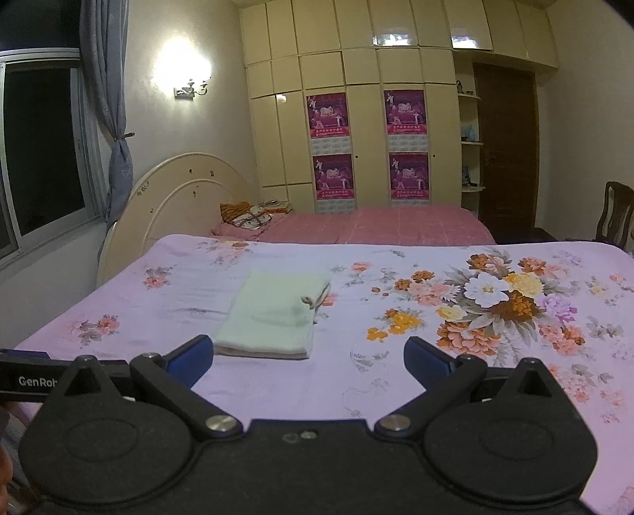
### Judging by depth only, is the pink cover at (377, 226) nearer to the viewer than the point at (138, 239)?
No.

### What's the depth to the point at (268, 27) in meters? Leave out the unit.
2.27

### How far does the point at (370, 68) lie from the point of view of this shot in meters? Leave out the unit.
2.30

### Distance of the point at (301, 349) from the lens in meters? Leave out the unit.
0.49

